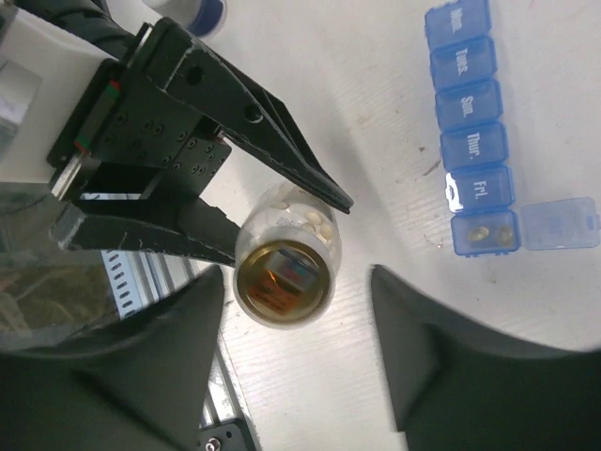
Query: Estimate depth: the spot at column 546, row 284. (Unit: cm)
Result: Approx. 23.9 centimeters
Query: How far is it from the spot at column 402, row 118 over to the spot at column 382, row 279 in cm?
Result: Approx. 19.0 centimeters
Query: Tell me how far into the scene the spot at column 117, row 133 sits, measured from the camera. (Unit: cm)
Result: Approx. 14.3 centimeters
Query: Distance from the spot at column 213, row 89 to the spot at column 546, row 284 in cm?
Result: Approx. 23.7 centimeters
Query: What depth does the camera see the spot at column 213, row 89 at in cm?
Result: Approx. 14.3 centimeters
Query: Estimate the camera's range to the spot at column 269, row 276. (Unit: cm)
Result: Approx. 14.0 centimeters
Query: How far back from the lens is the spot at column 402, row 118 in cm?
Result: Approx. 27.9 centimeters
Query: Tell me how far into the scene the spot at column 416, row 430 sits, measured from the camera. (Unit: cm)
Result: Approx. 9.0 centimeters
